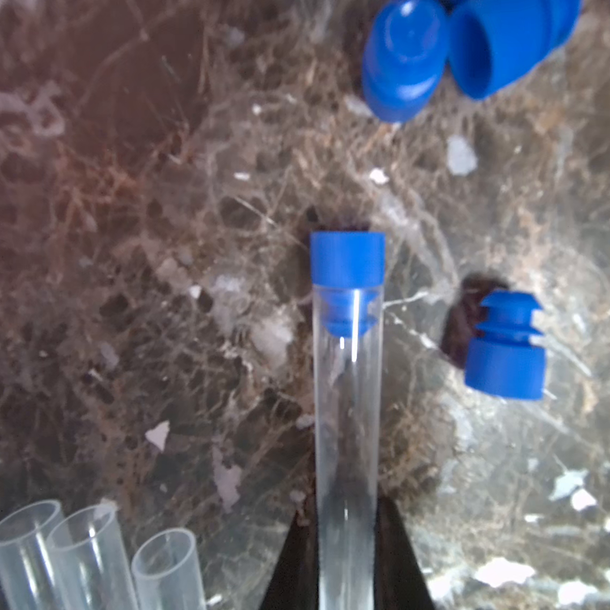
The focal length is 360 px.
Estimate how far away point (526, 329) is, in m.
0.07
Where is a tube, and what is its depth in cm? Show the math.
Position in the image: (166, 565)
Edge pixels: (138, 594), (201, 583)
Apparent size = √((201 - 138)² + (594 - 583)²) = 64 px
True size ≈ 2.0 cm
Depth = focal length · true size / apparent size = 360 · 2.0 / 64 = 11.2 cm
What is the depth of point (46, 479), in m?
0.10
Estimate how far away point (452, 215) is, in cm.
8.1
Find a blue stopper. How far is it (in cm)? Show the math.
Position in the image: (505, 364)
Edge pixels: (502, 396), (512, 292)
Apparent size = √((512 - 502)² + (396 - 292)²) = 104 px
True size ≈ 2.0 cm
Depth = focal length · true size / apparent size = 360 · 2.0 / 104 = 6.9 cm
